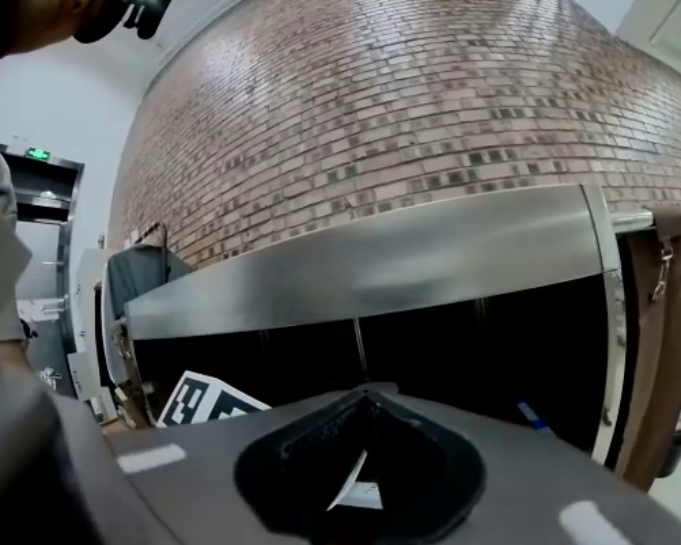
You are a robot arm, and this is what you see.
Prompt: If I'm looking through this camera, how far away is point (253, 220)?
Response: Depth: 0.870m.

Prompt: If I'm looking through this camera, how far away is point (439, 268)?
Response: Depth: 0.136m.

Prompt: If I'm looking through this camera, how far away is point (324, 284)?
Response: Depth: 0.167m.

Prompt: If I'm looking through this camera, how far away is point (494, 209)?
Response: Depth: 0.126m.

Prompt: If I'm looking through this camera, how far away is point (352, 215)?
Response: Depth: 0.700m.

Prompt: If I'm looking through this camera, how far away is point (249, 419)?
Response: Depth: 0.069m.

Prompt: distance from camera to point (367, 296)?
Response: Around 0.153m.

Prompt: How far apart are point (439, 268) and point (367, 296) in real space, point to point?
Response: Around 0.058m, point to point.

